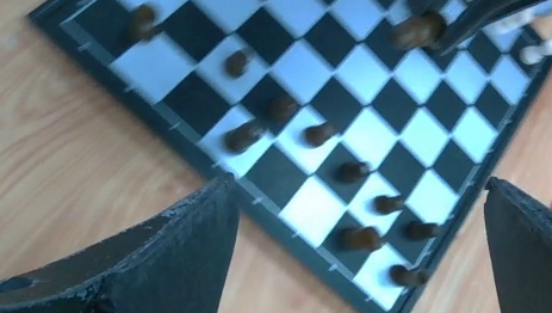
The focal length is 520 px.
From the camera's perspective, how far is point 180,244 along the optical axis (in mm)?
107

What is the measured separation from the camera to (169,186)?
357mm

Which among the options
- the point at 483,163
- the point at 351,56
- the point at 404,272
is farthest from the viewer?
the point at 483,163

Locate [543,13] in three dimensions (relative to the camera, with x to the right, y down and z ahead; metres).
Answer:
(0.273, -0.146, 0.486)

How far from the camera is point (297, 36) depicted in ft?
1.242

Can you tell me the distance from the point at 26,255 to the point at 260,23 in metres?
0.204

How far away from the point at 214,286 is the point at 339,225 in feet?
0.799

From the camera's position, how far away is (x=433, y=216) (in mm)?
392

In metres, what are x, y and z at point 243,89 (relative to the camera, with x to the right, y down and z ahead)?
(-0.021, -0.046, 0.359)

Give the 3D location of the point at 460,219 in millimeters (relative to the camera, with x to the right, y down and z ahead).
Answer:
(147, 51, 398)

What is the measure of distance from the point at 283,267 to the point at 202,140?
0.105 meters

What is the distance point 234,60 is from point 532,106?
0.302 metres

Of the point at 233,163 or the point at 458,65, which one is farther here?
the point at 458,65

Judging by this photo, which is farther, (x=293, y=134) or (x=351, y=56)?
(x=351, y=56)

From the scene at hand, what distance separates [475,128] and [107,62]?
0.934ft

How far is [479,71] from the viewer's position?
16.91 inches

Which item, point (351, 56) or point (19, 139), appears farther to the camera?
point (351, 56)

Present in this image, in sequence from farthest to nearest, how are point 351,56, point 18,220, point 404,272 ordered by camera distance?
point 351,56
point 404,272
point 18,220

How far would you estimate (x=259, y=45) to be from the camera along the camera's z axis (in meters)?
0.368

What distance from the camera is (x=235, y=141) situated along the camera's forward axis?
34.0 centimetres

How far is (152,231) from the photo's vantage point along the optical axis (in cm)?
10.6

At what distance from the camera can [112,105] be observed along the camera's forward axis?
1.160ft

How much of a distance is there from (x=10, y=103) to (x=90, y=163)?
0.185 ft
